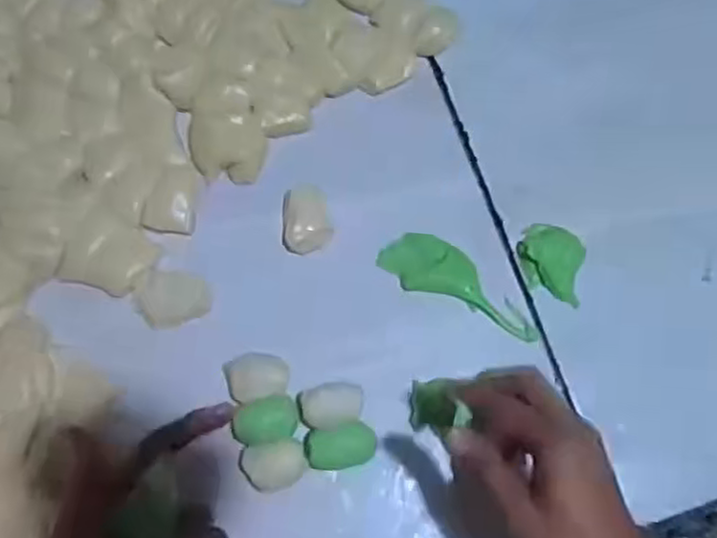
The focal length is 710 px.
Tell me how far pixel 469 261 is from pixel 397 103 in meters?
0.139

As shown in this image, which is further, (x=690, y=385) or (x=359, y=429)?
(x=690, y=385)

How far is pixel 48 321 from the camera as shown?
49.0 cm

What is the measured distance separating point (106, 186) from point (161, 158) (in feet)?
0.146

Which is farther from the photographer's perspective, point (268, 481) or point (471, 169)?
point (471, 169)

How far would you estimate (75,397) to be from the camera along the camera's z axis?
18.91 inches

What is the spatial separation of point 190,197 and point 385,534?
0.904 ft

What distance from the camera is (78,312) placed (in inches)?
19.51

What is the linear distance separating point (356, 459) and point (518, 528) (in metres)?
0.142

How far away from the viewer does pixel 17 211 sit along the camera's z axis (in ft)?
1.663

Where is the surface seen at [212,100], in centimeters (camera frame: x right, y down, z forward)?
(-11.3, -12.9, 54.6)

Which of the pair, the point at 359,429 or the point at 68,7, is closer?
the point at 359,429

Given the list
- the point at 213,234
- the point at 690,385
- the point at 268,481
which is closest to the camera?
the point at 268,481

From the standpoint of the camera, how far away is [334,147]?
54.0 centimetres

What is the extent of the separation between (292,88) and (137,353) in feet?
0.760

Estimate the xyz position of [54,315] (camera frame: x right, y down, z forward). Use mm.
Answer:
(-212, 32, 492)

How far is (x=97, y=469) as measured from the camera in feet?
1.128

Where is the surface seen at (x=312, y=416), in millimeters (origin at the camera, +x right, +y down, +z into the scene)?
(-31, 101, 484)

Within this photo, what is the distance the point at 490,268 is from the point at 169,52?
0.980 feet

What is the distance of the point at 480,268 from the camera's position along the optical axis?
1.709 feet

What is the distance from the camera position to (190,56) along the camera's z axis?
555 mm

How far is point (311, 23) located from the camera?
0.569m

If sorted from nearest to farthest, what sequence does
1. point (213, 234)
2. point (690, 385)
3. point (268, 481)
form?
point (268, 481), point (213, 234), point (690, 385)
